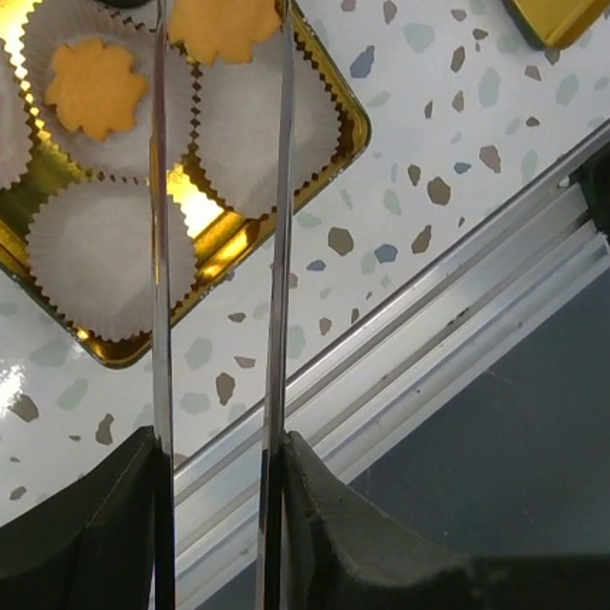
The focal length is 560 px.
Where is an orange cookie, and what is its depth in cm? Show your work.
Position in the image: (95, 91)
Edges: (80, 129), (110, 46)
Size in the image = √((110 - 80)² + (129 - 46)²) = 88 px
Physical size ≈ 3.8 cm
Distance = focal length × physical size / size in the image = 560 × 3.8 / 88 = 24.2 cm
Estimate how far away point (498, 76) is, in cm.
32.7
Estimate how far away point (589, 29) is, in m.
0.337
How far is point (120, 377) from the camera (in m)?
0.312
